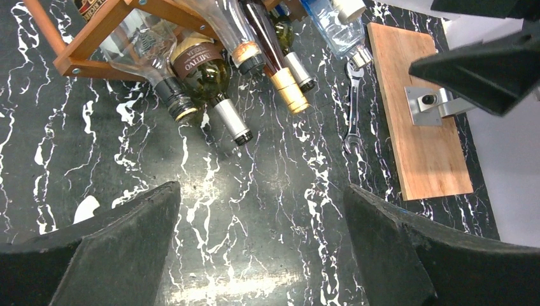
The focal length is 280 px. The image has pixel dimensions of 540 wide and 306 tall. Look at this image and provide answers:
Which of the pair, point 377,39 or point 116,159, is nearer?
point 116,159

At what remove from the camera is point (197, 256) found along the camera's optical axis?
425 mm

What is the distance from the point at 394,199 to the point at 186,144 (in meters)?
0.45

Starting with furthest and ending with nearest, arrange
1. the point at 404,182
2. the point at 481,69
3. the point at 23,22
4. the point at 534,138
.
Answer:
the point at 534,138, the point at 404,182, the point at 23,22, the point at 481,69

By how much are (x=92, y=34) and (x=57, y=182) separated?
23.3 cm

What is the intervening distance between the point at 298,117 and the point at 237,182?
185 mm

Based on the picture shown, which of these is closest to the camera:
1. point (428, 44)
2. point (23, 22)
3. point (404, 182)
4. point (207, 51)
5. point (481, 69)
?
point (481, 69)

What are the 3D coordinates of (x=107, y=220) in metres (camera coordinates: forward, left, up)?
(0.091, 0.052, -0.022)

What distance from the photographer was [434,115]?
2.218 feet

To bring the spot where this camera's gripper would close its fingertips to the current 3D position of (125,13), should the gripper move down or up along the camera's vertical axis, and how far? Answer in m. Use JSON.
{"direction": "up", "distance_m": 0.151}

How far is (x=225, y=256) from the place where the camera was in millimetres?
439

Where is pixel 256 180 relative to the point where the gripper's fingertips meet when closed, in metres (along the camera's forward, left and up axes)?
(0.339, 0.013, -0.026)

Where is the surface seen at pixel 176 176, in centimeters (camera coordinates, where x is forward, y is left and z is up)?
(44.2, 14.2, -3.3)

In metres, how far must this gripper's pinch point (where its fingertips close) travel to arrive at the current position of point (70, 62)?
0.25

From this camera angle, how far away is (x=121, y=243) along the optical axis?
0.293 ft

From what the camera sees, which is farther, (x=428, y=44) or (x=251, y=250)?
(x=428, y=44)

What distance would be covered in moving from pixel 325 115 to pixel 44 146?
0.48m

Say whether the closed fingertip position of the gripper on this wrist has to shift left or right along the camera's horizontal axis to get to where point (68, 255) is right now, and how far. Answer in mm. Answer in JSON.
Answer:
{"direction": "left", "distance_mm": 45}

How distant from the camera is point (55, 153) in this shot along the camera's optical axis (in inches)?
15.29

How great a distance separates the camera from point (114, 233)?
0.279 ft

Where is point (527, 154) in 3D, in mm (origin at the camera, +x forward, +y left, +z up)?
(652, -629, 3)

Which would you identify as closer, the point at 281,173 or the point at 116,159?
the point at 116,159

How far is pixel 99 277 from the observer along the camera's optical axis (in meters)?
0.08

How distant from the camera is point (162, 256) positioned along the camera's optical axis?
127mm

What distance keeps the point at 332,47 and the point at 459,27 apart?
0.63 m

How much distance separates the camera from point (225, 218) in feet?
1.49

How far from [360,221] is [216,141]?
382 mm
